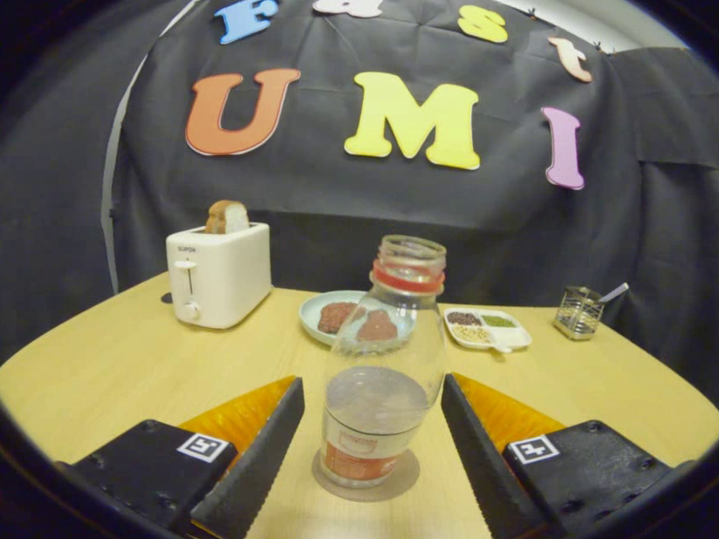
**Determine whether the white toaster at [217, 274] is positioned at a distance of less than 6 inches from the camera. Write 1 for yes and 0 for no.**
0

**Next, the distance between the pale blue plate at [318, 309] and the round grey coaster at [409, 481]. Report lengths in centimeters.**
33 centimeters.

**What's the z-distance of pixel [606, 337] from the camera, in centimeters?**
42 centimeters.

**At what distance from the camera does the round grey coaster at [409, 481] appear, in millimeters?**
164 millimeters.

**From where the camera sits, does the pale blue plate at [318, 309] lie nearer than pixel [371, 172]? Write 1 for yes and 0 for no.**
1

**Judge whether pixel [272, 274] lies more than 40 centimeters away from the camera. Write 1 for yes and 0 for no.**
1

